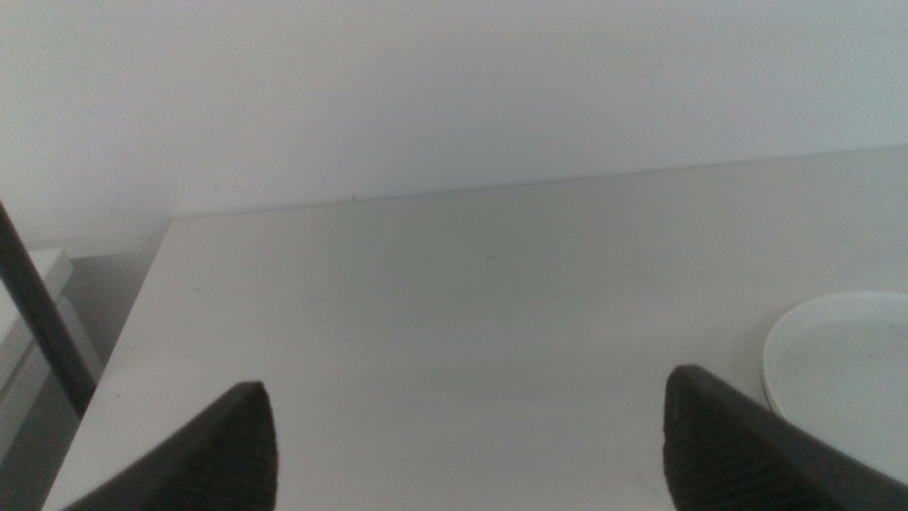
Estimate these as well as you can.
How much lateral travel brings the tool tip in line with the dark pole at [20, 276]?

Around 10.3 in left.

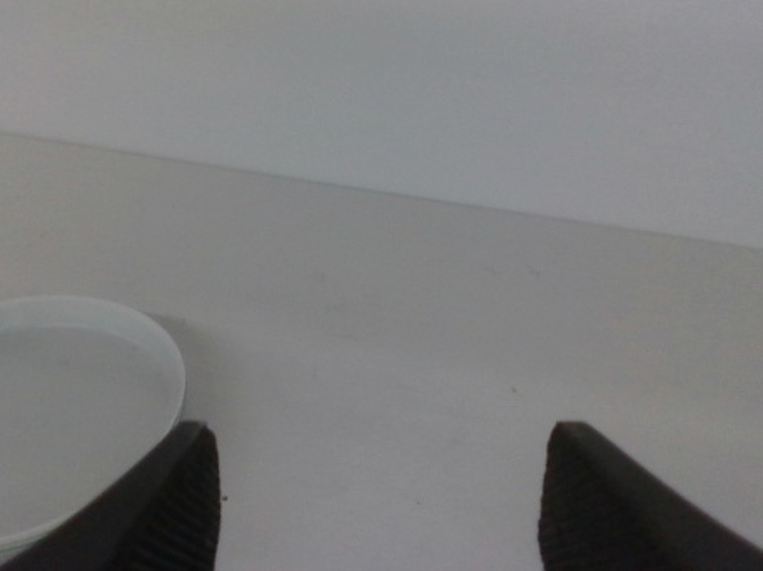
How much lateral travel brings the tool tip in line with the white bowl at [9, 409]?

Around 8.0 in left.

